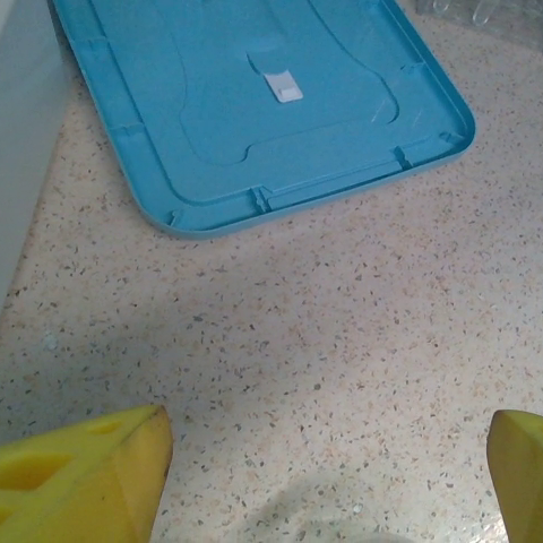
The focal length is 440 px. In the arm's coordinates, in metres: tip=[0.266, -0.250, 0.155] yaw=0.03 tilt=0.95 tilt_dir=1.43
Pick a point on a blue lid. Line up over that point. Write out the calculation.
Blue lid: pixel (250, 112)
Spot straight below the gripper: (260, 461)
Offset right in the image: about -0.025 m
Offset up in the image: about 0.215 m
Image right, in the arm's axes = (cos(yaw), sin(yaw)) = (cos(0.03), sin(0.03)) = (1.000, 0.030)
Image up, in the arm's axes = (-sin(yaw), cos(yaw)) = (-0.030, 1.000)
Move = offset right * image right + offset up * image up = -0.025 * (1.000, 0.030) + 0.215 * (-0.030, 1.000) = (-0.031, 0.214) m
Target = tip + move = (0.266, -0.250) + (-0.031, 0.214) = (0.235, -0.036) m
Length of the move = sqrt((-0.031)^2 + 0.214^2) = 0.216 m
Lined up to begin with (within 0.02 m)? 0.216 >= 0.02, so no
